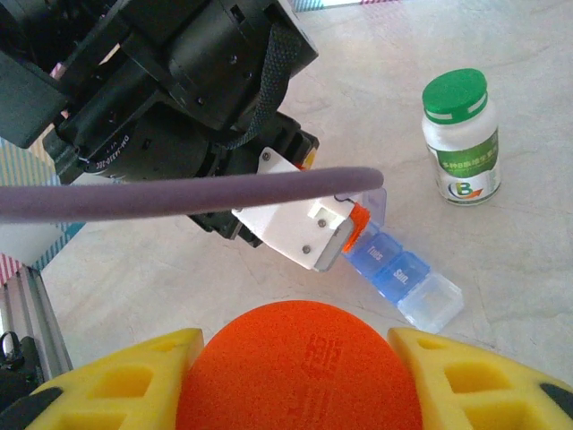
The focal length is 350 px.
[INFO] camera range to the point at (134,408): 0.059 meters
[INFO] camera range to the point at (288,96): 0.548 meters
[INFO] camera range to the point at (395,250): 0.287 meters
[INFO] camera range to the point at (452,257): 0.282 meters
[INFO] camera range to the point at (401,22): 0.517 meters
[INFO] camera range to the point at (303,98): 0.524 meters
